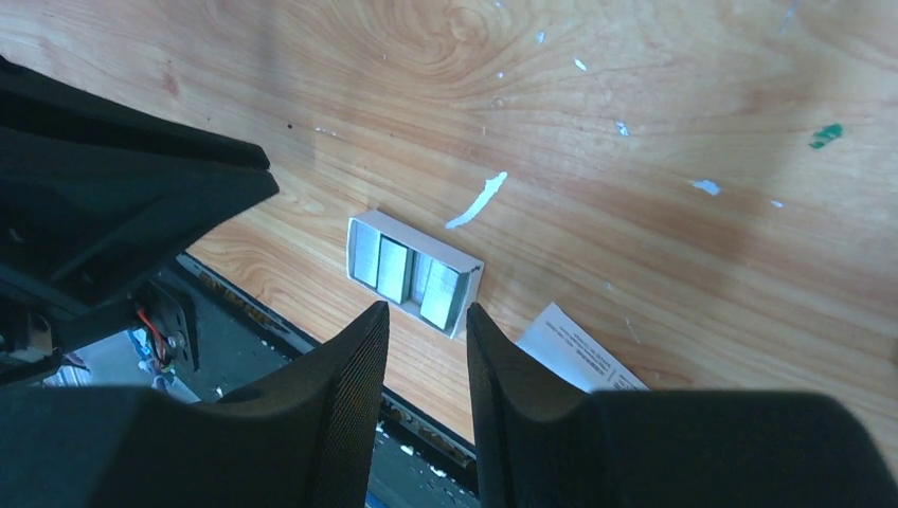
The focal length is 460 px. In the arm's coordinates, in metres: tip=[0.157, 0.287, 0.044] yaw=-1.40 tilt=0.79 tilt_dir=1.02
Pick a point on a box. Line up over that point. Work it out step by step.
Box: at (416, 270)
Where the gripper would land: (454, 293)
Gap right in the image ≈ -0.021 m
Gap up in the image ≈ 0.002 m
Image right, in the arm's axes = (cos(yaw), sin(yaw)) = (cos(-1.40), sin(-1.40)) = (0.170, -0.985)
Image up, in the arm's axes = (-sin(yaw), cos(yaw)) = (0.985, 0.170)
Move = gap right × image right + gap up × image up = -0.021 × (0.170, -0.985) + 0.002 × (0.985, 0.170) = (-0.002, 0.021) m
New position = tip + move = (0.157, 0.287) + (-0.002, 0.021) = (0.155, 0.308) m
Length of the move = √((-0.002)² + 0.021²) = 0.021 m
Already lined up (within 0.02 m)? 0.021 ≥ 0.02, so no
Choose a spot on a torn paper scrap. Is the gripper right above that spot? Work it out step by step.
Torn paper scrap: at (490, 187)
Where the gripper would land: (454, 293)
Gap right in the image ≈ 0.005 m
Gap up in the image ≈ 0.037 m
Image right, in the arm's axes = (cos(yaw), sin(yaw)) = (cos(-1.40), sin(-1.40)) = (0.170, -0.985)
Image up, in the arm's axes = (-sin(yaw), cos(yaw)) = (0.985, 0.170)
Move = gap right × image right + gap up × image up = 0.005 × (0.170, -0.985) + 0.037 × (0.985, 0.170) = (0.037, 0.001) m
New position = tip + move = (0.157, 0.287) + (0.037, 0.001) = (0.194, 0.288) m
Length of the move = √(0.037² + 0.001²) = 0.037 m
Lined up (within 0.02 m)? 0.037 ≥ 0.02, so no
